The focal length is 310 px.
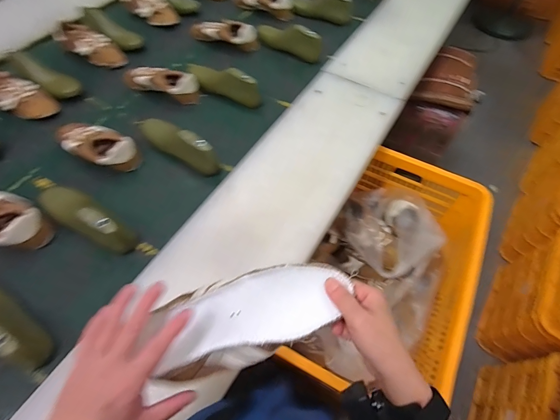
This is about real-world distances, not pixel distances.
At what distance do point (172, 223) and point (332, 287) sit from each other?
1.542 feet

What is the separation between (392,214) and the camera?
2.512ft

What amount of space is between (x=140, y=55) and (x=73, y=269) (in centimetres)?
76.1

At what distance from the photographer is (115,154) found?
0.712m

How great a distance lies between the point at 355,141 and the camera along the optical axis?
713 millimetres

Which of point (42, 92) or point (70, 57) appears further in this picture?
point (70, 57)

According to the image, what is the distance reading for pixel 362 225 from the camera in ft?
2.658

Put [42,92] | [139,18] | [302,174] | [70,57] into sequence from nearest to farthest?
[302,174] < [42,92] < [70,57] < [139,18]

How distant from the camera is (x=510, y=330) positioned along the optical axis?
1.098 meters

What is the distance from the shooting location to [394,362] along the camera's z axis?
291mm

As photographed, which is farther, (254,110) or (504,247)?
(504,247)

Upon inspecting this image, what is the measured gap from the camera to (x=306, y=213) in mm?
636

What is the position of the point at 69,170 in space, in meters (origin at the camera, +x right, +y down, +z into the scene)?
(-0.493, -0.094, 0.754)

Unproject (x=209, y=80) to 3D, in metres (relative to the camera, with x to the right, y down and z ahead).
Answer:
(-0.198, -0.363, 0.878)

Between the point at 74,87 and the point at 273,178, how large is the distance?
0.639 meters

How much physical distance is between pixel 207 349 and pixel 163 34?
1137 millimetres

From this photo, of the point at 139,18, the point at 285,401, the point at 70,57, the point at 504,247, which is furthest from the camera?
the point at 504,247

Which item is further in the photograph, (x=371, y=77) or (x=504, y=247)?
(x=504, y=247)

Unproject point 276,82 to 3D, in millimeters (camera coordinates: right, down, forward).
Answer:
(-9, -403, 981)

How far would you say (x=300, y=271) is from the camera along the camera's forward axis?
0.353 metres

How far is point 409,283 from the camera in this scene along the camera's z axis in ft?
2.159

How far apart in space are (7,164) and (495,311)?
1.639m
